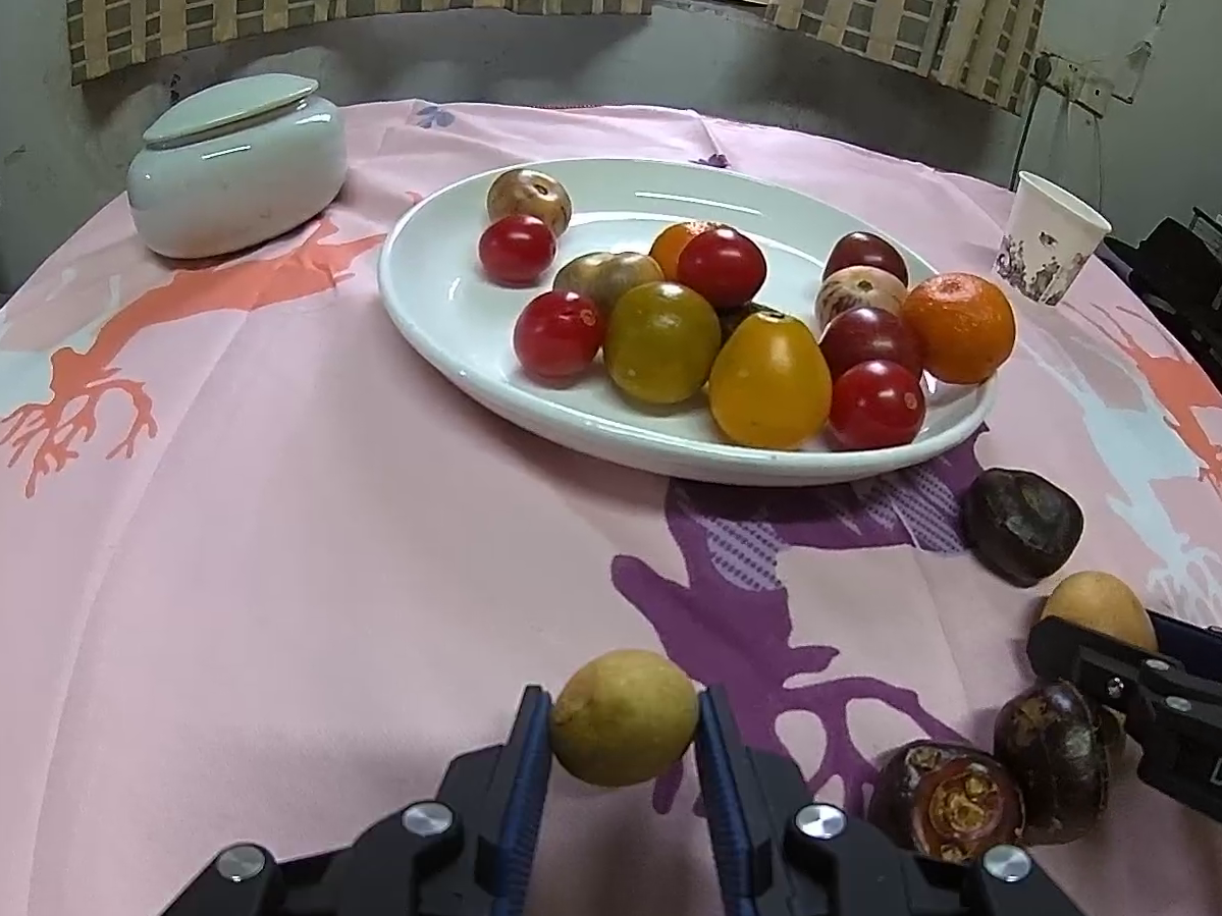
Sweeping your gaze from the left side of the picture, which of the small yellow fruit at <629, 712> or the dark fruit at <1025, 528> would you notice earlier?
The small yellow fruit
If this scene were split into depth-ordered layers for compositing, would the layer for the dark fruit at <1025, 528> sit below the layer for the paper cup?
No
Measured horizontally, which is nearer the right border of the photo: the small yellow fruit at <629, 712> or the paper cup?
The paper cup
Which of the paper cup or the dark fruit at <1025, 528> could a straight wire from the camera reach only using the longer length?
The paper cup
A mislabeled point sits on the dark fruit at <1025, 528> although it was supposed to mark the white jar. Is the mistake an offset to the right or left?
Right
To push the white jar off the farther of the photo's left and right edges, which side of it do I poke, left or right?
Left
